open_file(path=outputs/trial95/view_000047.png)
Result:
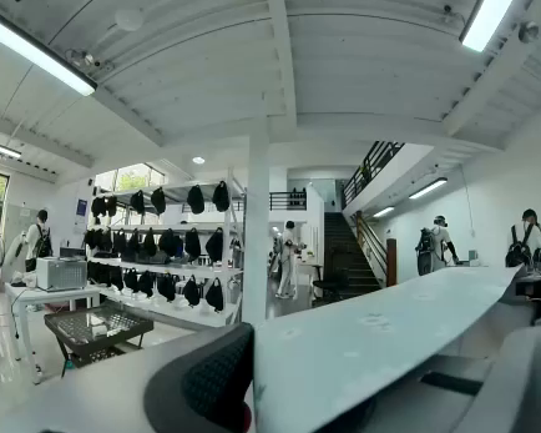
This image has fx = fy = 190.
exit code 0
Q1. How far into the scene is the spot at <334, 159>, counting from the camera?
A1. 7.61 m

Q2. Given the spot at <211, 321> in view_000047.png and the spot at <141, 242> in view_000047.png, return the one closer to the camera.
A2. The spot at <211, 321> in view_000047.png

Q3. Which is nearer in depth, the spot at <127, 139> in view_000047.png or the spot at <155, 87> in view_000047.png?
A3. The spot at <155, 87> in view_000047.png

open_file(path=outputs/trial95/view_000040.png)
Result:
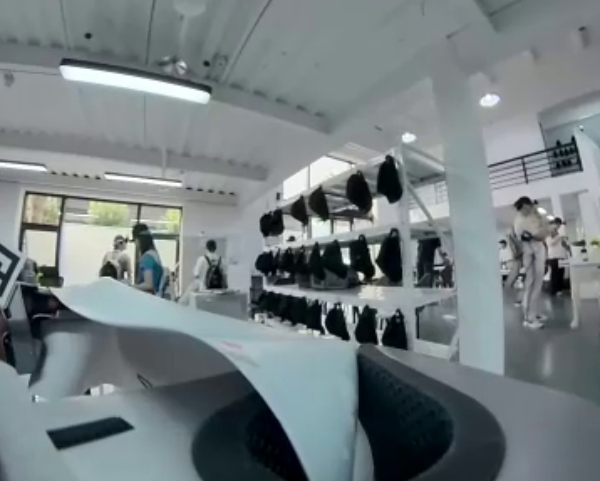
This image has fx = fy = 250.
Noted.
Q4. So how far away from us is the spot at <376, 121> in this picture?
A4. 2.24 m

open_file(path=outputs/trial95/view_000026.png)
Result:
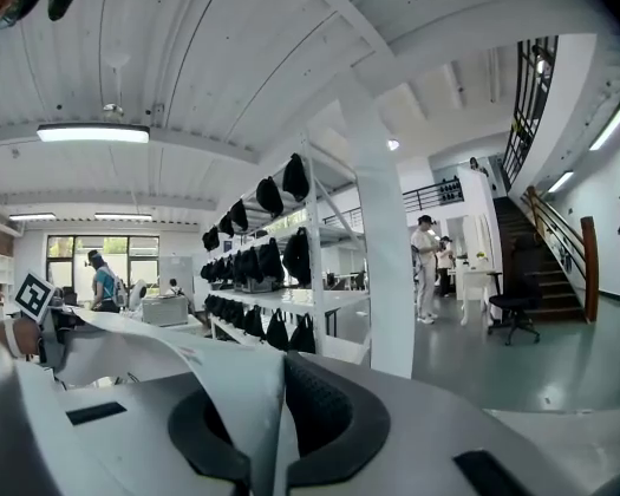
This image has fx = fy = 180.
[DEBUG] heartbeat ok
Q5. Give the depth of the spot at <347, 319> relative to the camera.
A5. 3.24 m

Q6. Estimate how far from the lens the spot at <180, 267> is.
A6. 3.95 m

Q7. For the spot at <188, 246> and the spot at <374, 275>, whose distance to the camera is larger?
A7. The spot at <188, 246>

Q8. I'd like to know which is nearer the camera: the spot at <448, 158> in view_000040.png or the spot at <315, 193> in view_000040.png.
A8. The spot at <448, 158> in view_000040.png

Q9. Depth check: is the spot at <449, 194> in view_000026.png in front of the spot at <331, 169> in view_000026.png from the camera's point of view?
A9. No

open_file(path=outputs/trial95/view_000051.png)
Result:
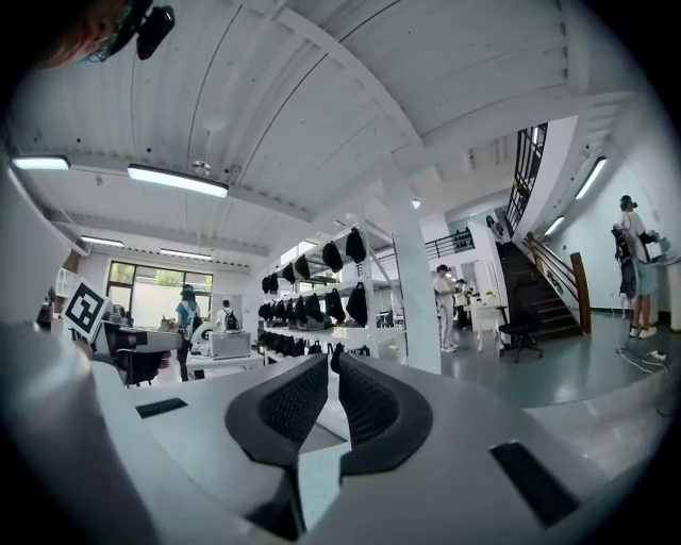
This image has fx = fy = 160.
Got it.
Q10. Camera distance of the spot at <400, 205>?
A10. 1.46 m

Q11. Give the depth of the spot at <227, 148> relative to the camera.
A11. 1.23 m

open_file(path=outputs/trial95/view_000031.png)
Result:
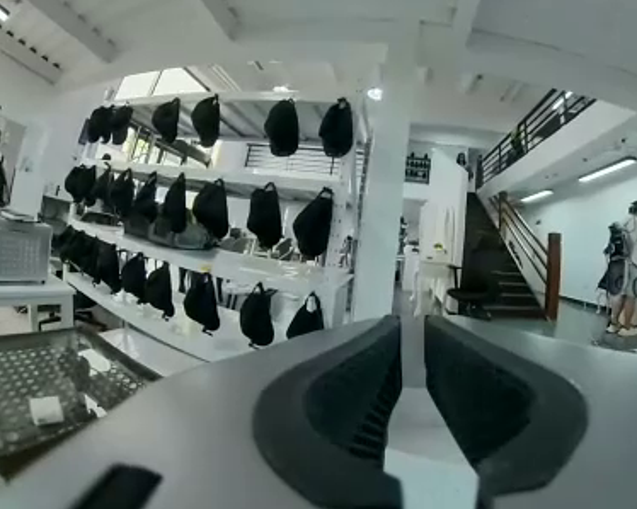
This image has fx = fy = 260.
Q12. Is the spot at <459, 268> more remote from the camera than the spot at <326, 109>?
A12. Yes

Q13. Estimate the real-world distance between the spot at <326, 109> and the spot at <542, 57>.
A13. 1.75 m

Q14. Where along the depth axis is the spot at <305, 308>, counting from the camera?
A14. 1.05 m

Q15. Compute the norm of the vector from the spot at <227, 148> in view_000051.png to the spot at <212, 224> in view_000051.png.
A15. 1.76 m

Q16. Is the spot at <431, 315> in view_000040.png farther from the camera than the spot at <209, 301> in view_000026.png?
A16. Yes

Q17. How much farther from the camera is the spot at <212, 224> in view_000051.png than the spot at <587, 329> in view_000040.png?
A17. 0.94 m

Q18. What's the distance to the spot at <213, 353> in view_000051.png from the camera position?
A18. 1.26 m

